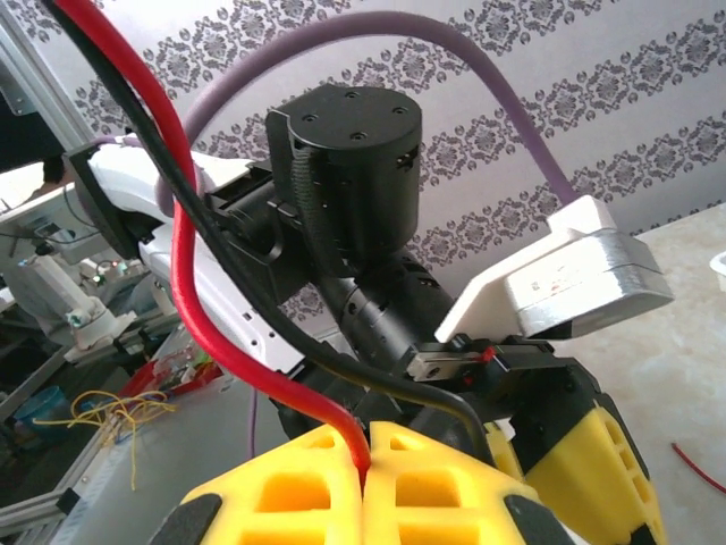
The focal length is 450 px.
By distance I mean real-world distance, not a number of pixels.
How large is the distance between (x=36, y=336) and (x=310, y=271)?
13.328 ft

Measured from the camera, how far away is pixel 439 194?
0.69 m

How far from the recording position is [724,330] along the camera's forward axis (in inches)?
17.32

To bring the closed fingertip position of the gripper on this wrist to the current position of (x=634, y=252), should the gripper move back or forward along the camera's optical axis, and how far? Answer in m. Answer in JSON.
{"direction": "forward", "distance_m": 0.053}

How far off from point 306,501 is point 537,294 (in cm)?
11.7

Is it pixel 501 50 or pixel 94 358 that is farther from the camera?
pixel 94 358

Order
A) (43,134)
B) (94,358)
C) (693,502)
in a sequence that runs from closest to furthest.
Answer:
(693,502), (43,134), (94,358)

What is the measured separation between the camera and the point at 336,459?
74 millimetres

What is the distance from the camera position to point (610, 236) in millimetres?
145

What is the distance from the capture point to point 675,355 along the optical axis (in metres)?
0.44

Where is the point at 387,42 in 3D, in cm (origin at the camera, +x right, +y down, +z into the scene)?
(3.3, -31.7, 59.9)

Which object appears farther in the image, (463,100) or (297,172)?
(463,100)

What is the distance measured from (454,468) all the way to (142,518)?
0.65 metres

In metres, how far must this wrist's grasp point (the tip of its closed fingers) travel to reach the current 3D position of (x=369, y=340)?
0.12

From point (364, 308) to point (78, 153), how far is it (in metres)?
0.32

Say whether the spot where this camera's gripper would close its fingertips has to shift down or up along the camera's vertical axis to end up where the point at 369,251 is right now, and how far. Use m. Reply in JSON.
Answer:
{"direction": "up", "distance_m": 0.047}

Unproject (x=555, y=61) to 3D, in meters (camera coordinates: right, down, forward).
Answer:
(0.264, -0.296, 0.608)

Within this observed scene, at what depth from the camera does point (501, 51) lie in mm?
603

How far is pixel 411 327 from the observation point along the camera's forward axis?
201mm

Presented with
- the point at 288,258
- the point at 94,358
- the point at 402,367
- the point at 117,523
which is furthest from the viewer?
the point at 94,358

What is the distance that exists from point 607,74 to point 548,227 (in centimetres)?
22.8

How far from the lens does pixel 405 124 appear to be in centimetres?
18.0

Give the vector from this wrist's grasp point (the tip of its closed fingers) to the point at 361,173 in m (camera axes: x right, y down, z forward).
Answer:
(-0.001, -0.076, 0.082)

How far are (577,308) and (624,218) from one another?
658 millimetres

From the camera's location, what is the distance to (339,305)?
23.1 centimetres

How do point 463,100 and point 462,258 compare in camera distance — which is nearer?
point 463,100

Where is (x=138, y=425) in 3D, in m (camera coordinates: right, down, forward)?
(-0.396, 0.261, 0.781)
